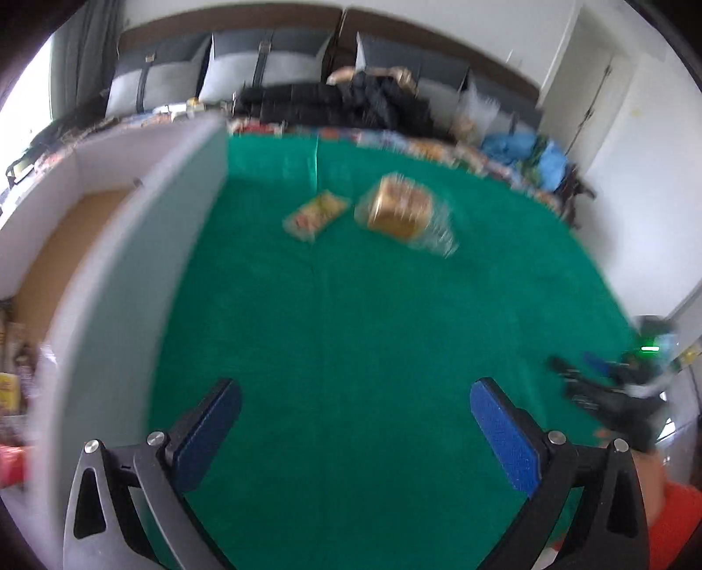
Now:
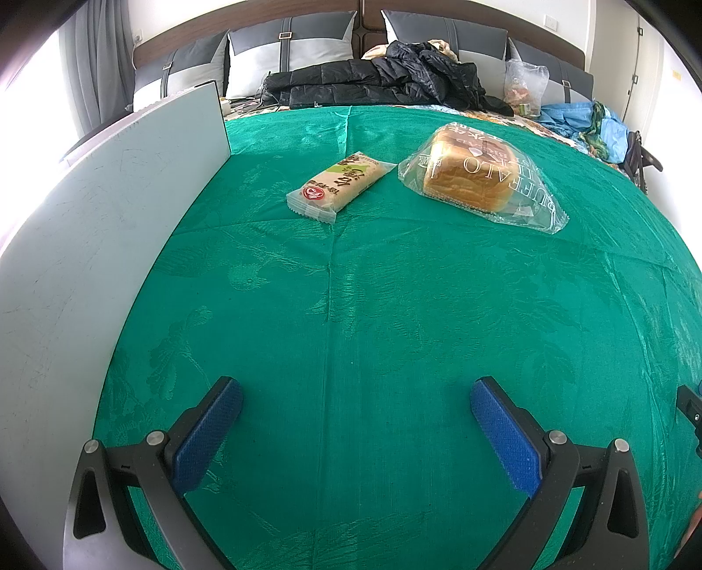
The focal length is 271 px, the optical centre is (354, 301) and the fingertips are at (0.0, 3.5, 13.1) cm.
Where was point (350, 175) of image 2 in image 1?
[323, 211]
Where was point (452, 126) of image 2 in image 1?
[392, 176]
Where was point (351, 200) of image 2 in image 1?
[324, 230]
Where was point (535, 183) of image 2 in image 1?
[439, 224]
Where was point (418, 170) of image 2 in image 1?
[365, 213]
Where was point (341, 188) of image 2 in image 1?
[317, 221]
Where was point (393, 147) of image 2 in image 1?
[351, 185]
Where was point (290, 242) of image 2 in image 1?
[281, 262]
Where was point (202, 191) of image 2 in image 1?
[210, 211]
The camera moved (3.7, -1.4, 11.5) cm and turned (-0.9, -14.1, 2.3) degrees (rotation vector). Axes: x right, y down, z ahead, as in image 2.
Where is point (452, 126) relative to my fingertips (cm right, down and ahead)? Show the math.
Same point in image 1: (392, 176)
Lens distortion: too large to triangulate
Depth ≈ 19.0 cm
Right of the camera ≈ 8.5 cm
Down from the camera ≈ -15.3 cm
Offset = (right, down, depth) − fingertips = (8.5, -15.3, 19.0) − (0.0, 3.5, 13.1) = (8.5, -18.8, 5.9) cm
Between the fingers? no
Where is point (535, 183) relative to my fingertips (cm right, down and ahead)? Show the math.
Same point in image 1: (439, 224)
Lens distortion: too large to triangulate
Depth ≈ 15.2 cm
Right of the camera ≈ 13.2 cm
Down from the camera ≈ -8.7 cm
Offset = (right, down, depth) − fingertips = (13.2, -8.7, 15.2) − (0.0, 3.5, 13.1) = (13.2, -12.2, 2.1) cm
Between the fingers? no
